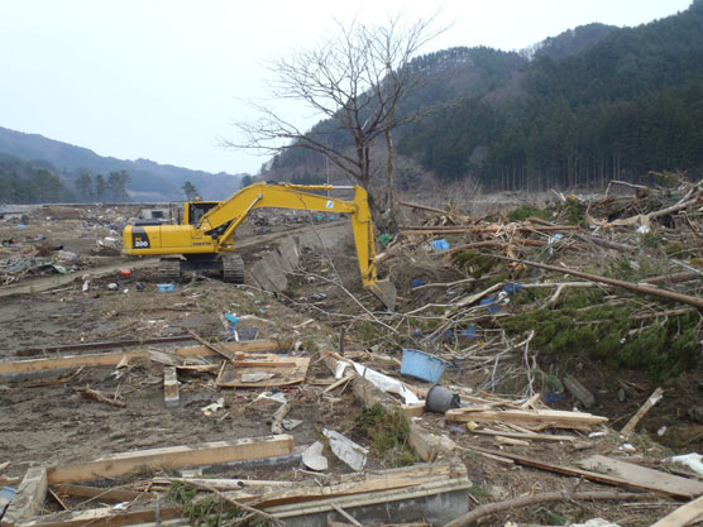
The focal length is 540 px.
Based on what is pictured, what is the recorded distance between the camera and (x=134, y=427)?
5.17 meters

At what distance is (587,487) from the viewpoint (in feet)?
13.3

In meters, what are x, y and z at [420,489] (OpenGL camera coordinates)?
(0.47, -1.54, -3.66)

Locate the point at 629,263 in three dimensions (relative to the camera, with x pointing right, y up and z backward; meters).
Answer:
(4.54, 0.00, -8.81)

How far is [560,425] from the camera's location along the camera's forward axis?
17.4 ft

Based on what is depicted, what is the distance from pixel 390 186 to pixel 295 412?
12.6 meters

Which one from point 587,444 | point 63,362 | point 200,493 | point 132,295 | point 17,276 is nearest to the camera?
point 200,493

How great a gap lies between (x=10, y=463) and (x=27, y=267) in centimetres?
1224

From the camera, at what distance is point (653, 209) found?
46.2 feet

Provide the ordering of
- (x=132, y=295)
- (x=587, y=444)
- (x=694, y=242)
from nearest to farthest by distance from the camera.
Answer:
(x=587, y=444), (x=694, y=242), (x=132, y=295)

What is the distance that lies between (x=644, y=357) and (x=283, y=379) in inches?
179

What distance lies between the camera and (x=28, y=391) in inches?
244

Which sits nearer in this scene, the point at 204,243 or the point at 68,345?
the point at 68,345

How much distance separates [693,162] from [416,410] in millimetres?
44585

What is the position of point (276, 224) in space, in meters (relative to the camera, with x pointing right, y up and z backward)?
(-4.88, 2.54, -35.02)

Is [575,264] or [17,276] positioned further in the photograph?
[17,276]

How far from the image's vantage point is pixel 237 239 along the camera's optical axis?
1017 inches

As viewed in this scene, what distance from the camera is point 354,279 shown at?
14972 mm

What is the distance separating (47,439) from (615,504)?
4757 millimetres

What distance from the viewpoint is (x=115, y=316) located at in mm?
9956

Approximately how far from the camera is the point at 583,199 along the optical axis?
1639 centimetres

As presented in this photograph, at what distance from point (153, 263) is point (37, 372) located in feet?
36.6

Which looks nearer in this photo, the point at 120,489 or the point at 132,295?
the point at 120,489
